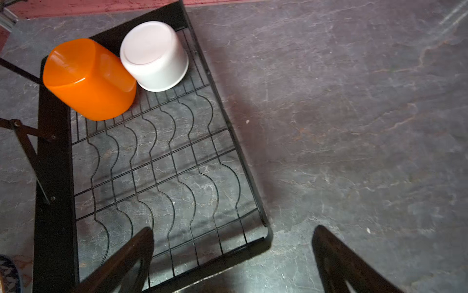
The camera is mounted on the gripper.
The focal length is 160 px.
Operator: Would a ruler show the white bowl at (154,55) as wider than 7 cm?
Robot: Yes.
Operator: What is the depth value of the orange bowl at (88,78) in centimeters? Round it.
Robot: Around 24 cm.
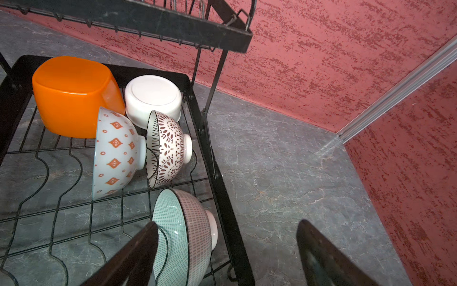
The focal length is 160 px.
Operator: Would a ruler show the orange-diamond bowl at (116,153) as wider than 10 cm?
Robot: No.
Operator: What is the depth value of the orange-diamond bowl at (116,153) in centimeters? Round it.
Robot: Around 19 cm.
